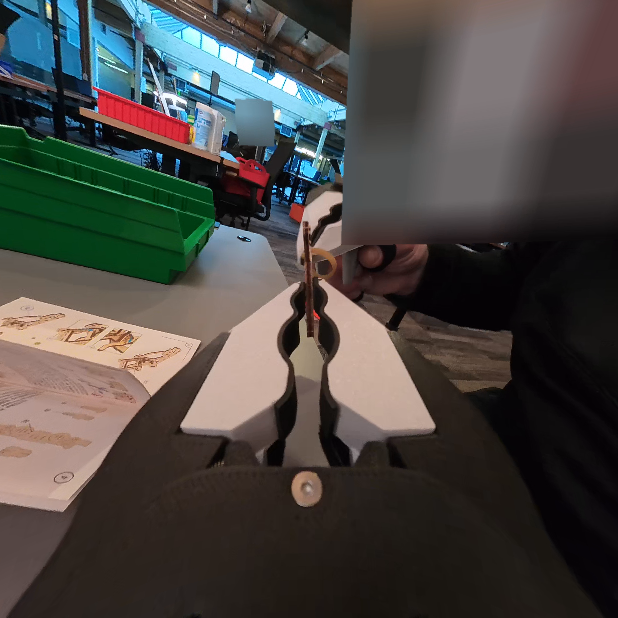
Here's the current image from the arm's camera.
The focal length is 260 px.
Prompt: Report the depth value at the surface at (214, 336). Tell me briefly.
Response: Depth: 28.3 cm.

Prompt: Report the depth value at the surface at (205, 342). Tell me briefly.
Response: Depth: 27.0 cm.

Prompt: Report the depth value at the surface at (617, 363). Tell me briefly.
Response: Depth: 18.4 cm.

